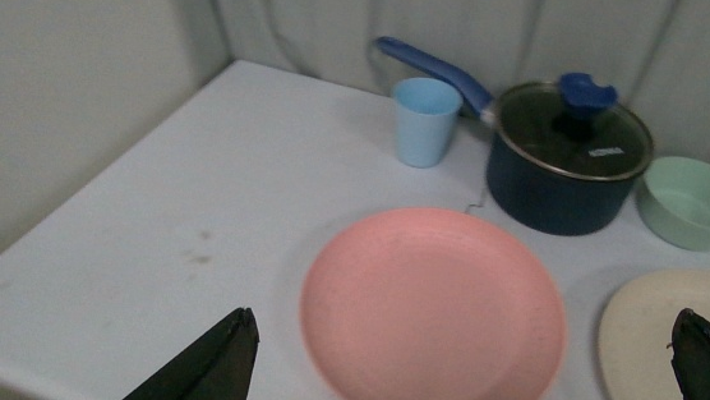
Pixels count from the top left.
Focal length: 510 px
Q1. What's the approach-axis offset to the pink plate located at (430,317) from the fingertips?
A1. Roughly 26.5 cm.

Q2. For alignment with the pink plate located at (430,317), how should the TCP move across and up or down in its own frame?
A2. Right by 1.1 cm, down by 24.2 cm.

